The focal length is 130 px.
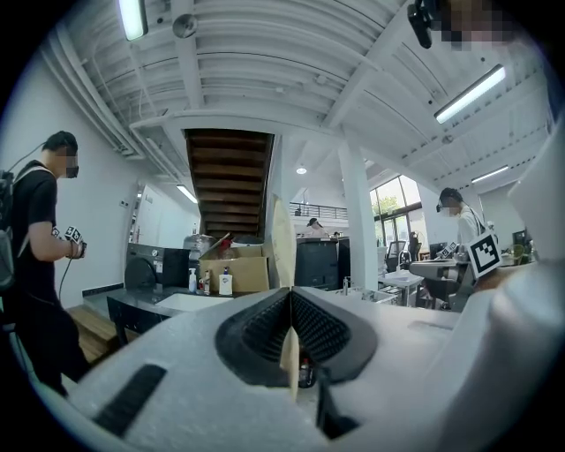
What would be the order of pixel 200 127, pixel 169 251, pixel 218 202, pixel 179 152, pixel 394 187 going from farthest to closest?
pixel 394 187, pixel 218 202, pixel 179 152, pixel 200 127, pixel 169 251

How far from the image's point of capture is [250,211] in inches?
104.05

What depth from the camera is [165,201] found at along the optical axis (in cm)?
261.9

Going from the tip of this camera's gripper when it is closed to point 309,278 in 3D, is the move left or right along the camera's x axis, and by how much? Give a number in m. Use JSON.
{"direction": "right", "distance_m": 0.243}

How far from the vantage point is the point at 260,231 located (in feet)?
9.710

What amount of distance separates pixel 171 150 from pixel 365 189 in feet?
10.139

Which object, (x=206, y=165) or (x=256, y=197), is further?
(x=256, y=197)

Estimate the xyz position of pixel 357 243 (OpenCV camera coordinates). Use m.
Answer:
(0.800, 0.212, 1.379)

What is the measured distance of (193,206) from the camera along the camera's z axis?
144.17 inches

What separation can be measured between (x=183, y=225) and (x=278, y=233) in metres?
4.505

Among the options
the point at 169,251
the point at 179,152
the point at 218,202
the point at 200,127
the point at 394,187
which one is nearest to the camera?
the point at 169,251

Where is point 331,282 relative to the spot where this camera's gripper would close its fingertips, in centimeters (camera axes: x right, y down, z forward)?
(51.6, 61.9, 132.3)

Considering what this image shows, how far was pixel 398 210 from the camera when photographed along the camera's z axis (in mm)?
4005

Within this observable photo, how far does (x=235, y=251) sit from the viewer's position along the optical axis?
4.763ft

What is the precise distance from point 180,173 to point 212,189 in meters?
0.899

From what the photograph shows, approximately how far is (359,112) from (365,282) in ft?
7.011

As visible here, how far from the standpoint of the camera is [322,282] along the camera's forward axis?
1.399m

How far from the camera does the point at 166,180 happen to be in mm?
2355

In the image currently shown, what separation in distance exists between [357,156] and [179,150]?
266.2 cm

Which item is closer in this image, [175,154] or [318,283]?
[318,283]

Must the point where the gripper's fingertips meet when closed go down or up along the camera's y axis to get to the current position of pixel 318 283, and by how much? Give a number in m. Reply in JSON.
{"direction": "down", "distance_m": 0.607}

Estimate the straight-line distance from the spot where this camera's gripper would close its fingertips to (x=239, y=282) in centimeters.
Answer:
99.0

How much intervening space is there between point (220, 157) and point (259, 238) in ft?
4.582

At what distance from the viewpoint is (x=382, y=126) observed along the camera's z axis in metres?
1.482

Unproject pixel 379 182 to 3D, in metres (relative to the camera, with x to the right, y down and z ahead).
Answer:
(3.769, -1.710, 4.652)

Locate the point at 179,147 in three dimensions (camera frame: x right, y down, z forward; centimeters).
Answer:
(-164.9, -118.5, 156.8)

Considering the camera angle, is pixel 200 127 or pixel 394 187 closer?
pixel 200 127
